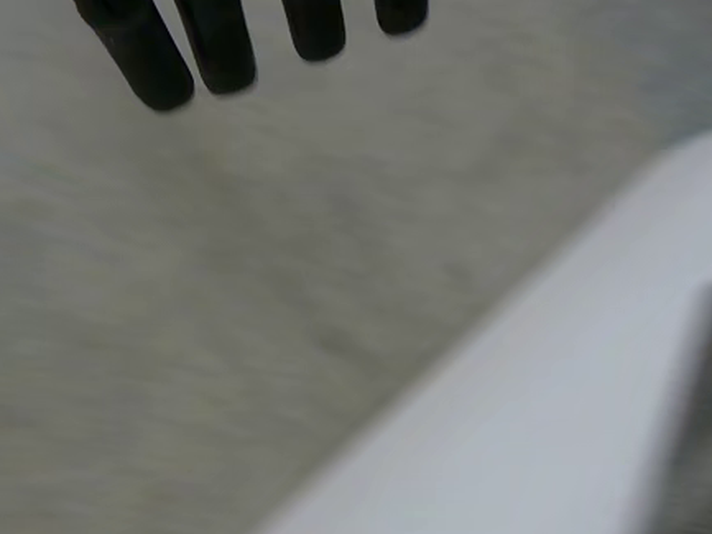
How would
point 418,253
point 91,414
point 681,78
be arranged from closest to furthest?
point 91,414 < point 418,253 < point 681,78

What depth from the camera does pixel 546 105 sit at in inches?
35.35

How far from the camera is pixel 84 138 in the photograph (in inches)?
26.40

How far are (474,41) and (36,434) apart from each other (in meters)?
0.693

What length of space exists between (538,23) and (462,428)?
630 millimetres

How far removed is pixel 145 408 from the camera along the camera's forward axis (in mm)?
667

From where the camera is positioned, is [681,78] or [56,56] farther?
[681,78]

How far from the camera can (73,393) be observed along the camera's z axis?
64.5 centimetres

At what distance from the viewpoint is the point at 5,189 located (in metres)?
0.641

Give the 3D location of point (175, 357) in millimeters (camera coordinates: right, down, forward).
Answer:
(-184, 92, 682)

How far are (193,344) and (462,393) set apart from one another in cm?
28.2

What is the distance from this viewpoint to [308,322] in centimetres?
73.7

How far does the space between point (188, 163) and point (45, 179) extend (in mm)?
138

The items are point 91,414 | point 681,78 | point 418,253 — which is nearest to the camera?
point 91,414

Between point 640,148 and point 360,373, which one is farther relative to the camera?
point 640,148

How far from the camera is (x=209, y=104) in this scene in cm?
72.1

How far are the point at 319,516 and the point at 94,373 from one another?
259 mm

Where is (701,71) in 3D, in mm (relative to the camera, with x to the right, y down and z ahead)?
(583, -331, 1030)

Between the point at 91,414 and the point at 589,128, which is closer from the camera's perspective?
the point at 91,414

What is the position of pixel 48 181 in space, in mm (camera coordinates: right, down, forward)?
(-302, -85, 655)

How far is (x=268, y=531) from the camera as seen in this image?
64.6 centimetres

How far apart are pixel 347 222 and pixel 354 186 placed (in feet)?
0.149

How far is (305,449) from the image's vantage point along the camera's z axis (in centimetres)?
72.1
